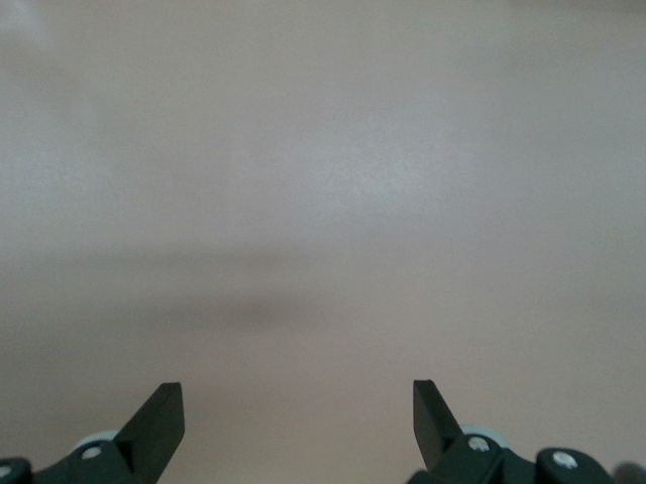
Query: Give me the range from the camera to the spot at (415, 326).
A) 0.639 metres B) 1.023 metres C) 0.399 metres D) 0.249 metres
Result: A) 0.639 metres
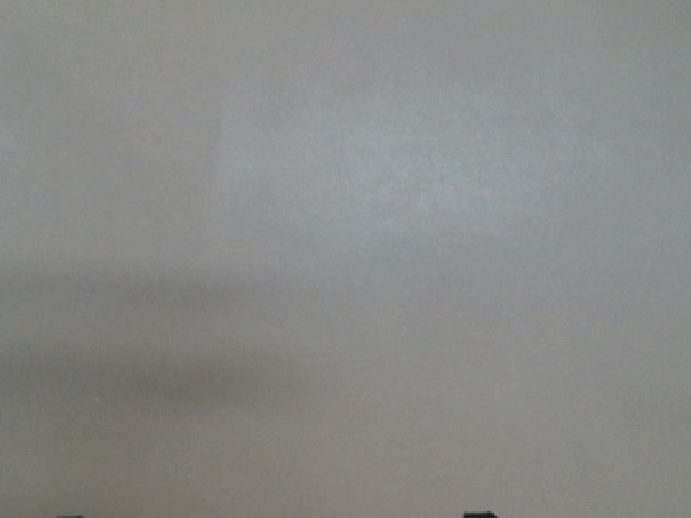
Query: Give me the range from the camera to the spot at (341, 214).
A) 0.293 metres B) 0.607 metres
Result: B) 0.607 metres
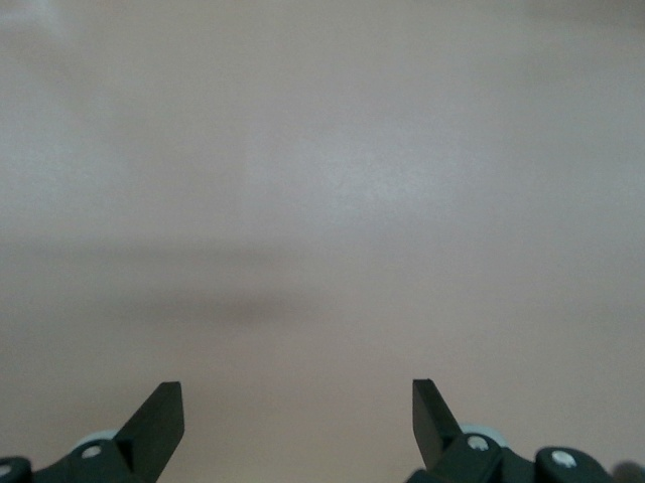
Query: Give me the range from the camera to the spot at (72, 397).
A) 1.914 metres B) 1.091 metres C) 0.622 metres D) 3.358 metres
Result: C) 0.622 metres
